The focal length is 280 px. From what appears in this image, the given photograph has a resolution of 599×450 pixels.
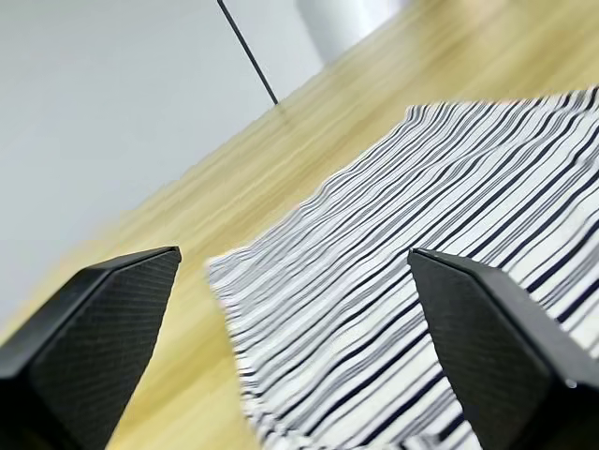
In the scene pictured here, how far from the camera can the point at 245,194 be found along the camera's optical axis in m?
0.44

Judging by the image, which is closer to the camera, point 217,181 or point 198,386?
point 198,386

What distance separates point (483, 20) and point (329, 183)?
1.361ft

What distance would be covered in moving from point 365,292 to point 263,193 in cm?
26.5

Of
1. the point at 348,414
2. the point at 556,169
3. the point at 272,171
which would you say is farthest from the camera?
the point at 272,171

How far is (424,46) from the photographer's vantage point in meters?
0.52

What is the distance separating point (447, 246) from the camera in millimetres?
179

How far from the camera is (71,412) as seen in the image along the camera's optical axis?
5.2 centimetres

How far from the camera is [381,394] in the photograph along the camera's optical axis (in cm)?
13.5

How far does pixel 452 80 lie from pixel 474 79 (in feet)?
0.11

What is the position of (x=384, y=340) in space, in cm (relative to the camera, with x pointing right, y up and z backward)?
(4.5, -5.4, -15.4)

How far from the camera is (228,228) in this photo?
37.8 cm

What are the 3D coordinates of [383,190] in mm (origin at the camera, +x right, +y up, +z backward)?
(76, 46, -262)

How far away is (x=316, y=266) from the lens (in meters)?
0.23

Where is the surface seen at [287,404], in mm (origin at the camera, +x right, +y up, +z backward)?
(-7, -89, -154)

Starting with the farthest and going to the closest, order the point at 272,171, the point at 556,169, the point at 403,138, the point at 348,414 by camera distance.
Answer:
the point at 272,171 > the point at 403,138 > the point at 556,169 > the point at 348,414

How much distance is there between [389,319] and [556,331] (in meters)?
0.12

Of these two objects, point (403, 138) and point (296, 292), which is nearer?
point (296, 292)

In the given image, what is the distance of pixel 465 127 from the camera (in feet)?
0.87

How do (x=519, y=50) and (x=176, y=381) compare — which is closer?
(x=176, y=381)

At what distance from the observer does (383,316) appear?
165 millimetres

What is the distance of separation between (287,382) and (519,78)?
1.135ft
